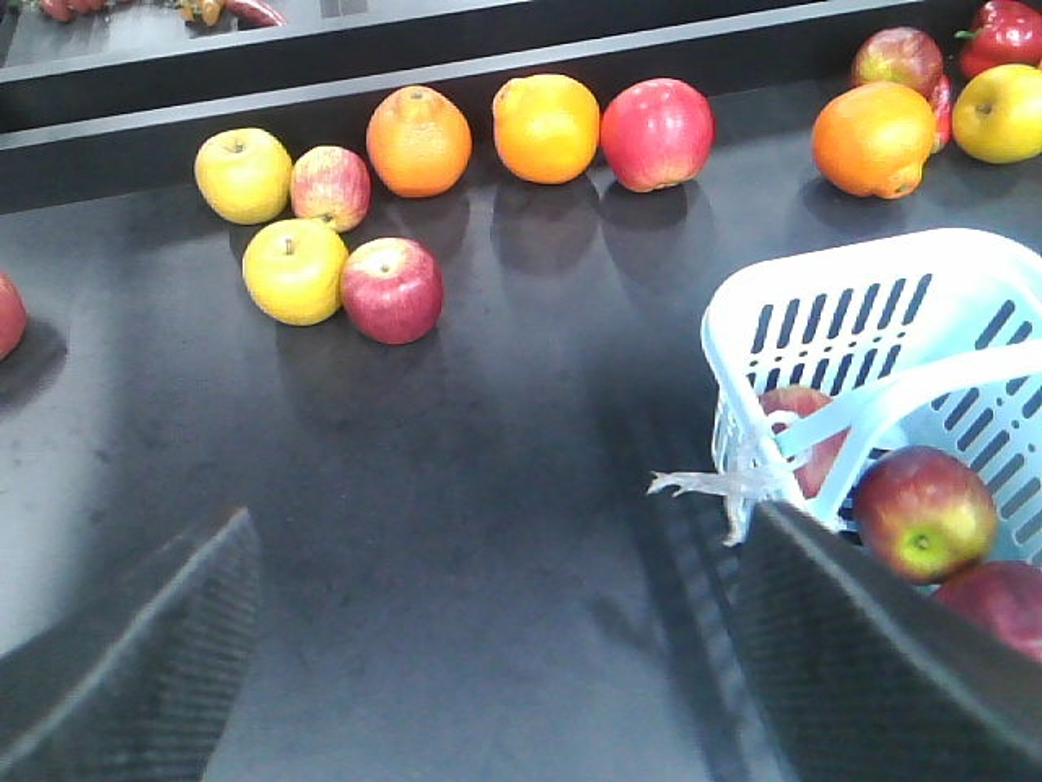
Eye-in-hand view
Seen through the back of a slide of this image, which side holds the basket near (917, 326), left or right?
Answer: left
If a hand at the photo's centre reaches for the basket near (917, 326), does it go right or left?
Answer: right
